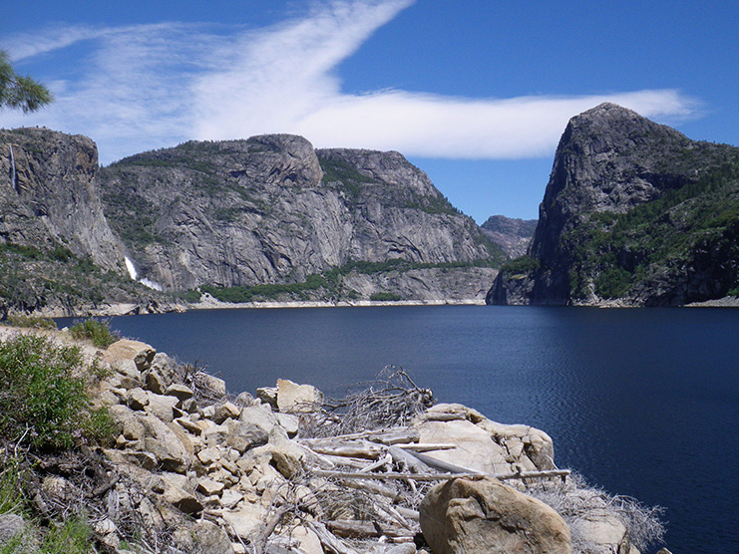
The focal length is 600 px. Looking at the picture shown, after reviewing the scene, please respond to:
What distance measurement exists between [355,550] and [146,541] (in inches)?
113

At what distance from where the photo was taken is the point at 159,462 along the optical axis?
24.6 ft

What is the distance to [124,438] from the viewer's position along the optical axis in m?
7.58

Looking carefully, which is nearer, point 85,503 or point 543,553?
point 85,503

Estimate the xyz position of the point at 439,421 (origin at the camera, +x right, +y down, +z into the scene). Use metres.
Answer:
(1.49, 3.12, 12.93)

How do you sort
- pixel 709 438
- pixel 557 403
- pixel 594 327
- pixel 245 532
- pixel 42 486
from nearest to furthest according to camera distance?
pixel 42 486 → pixel 245 532 → pixel 709 438 → pixel 557 403 → pixel 594 327

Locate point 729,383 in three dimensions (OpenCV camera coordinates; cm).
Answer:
(1944, 575, 3315)

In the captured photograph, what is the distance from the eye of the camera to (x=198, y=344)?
55.7 m

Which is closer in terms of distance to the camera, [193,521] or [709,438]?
[193,521]

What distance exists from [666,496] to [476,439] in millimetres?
7849

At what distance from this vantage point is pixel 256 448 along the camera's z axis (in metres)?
9.29

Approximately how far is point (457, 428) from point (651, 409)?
18.5m

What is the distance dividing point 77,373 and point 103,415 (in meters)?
2.40

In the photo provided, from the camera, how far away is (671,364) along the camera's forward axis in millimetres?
40783

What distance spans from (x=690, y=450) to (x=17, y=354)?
2045 centimetres

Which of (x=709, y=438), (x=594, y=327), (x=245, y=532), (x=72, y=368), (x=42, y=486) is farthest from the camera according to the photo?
(x=594, y=327)

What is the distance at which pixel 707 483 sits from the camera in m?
17.0

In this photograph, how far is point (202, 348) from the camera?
5162 centimetres

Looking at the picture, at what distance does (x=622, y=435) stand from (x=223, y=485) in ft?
60.3

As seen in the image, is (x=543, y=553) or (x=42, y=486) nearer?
(x=42, y=486)

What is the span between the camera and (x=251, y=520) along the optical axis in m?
7.49

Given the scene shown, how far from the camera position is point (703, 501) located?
1574 cm

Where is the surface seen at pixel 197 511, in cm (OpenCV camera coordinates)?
(-204, 279, 701)
